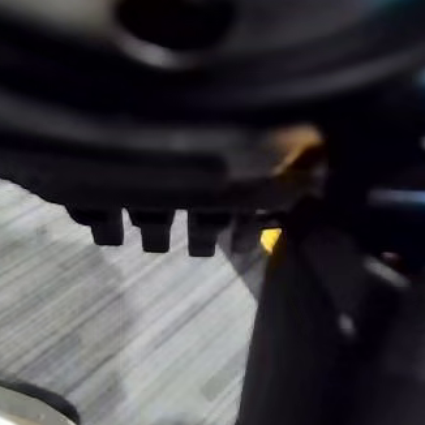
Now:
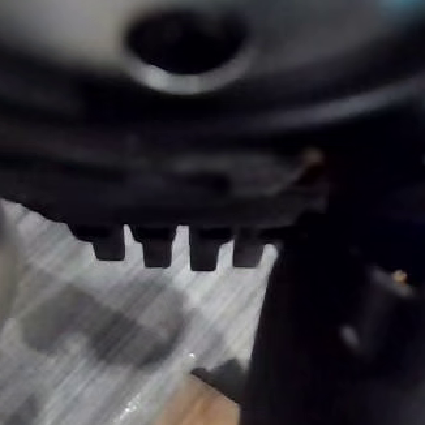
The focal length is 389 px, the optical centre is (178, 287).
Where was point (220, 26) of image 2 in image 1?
on the gripper
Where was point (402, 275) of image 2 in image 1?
on the gripper
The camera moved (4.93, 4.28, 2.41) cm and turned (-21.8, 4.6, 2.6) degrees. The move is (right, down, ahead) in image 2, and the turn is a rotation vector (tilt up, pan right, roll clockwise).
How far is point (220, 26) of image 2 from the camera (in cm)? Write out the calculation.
In image 1: it moves with the camera, so can't triangulate
Depth ≈ 4.2 cm
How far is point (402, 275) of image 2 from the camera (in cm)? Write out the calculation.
In image 1: it moves with the camera, so can't triangulate
Depth ≈ 4.7 cm
